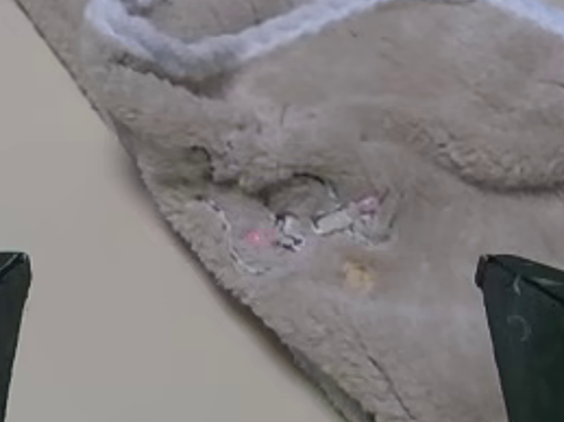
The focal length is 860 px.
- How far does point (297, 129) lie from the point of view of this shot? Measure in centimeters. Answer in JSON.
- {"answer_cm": 19.5}
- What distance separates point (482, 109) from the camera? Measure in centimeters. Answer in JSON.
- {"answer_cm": 20.9}
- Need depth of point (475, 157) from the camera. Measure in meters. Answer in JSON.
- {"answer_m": 0.201}
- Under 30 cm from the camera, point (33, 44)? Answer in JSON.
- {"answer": true}
